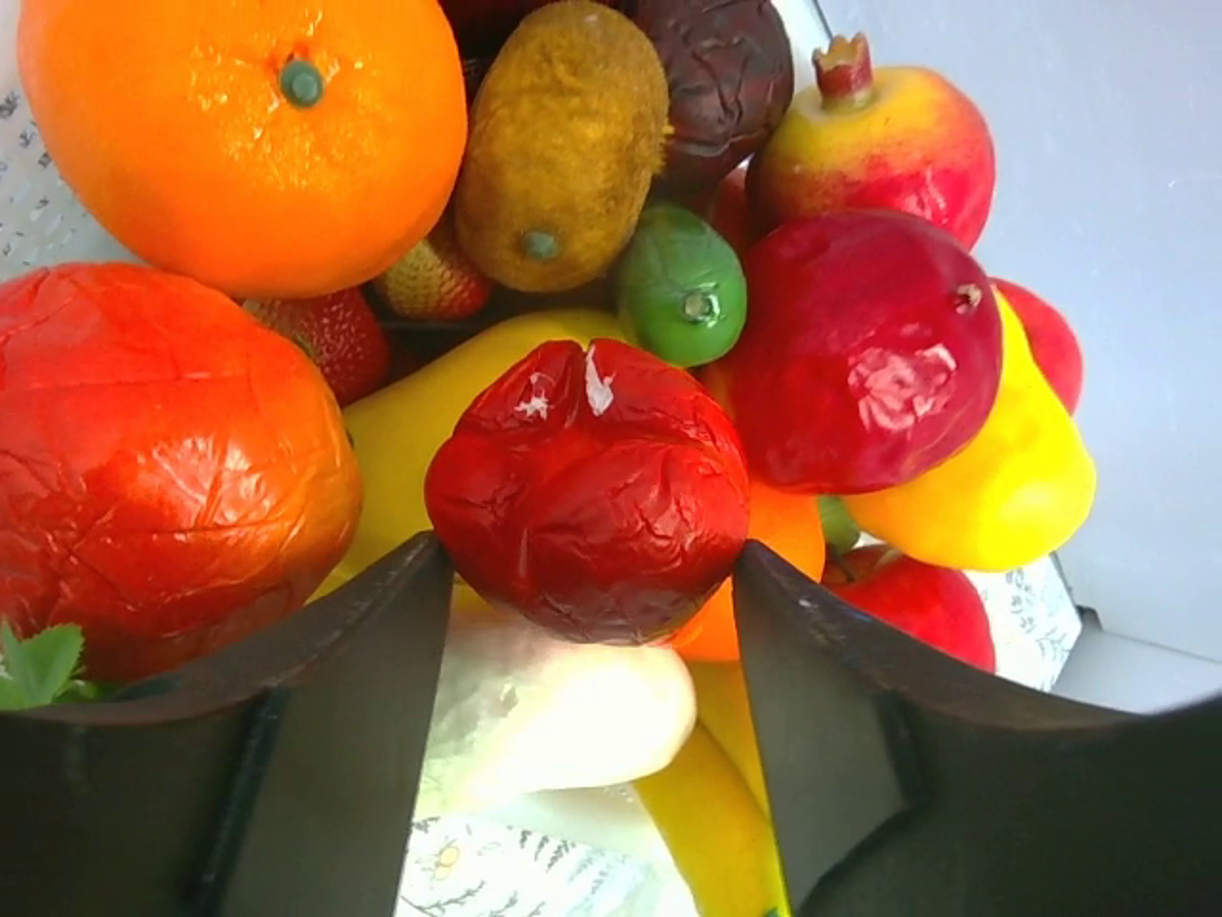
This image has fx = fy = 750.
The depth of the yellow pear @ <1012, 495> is 20.8 cm.
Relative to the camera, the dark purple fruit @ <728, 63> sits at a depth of 19.4 cm.
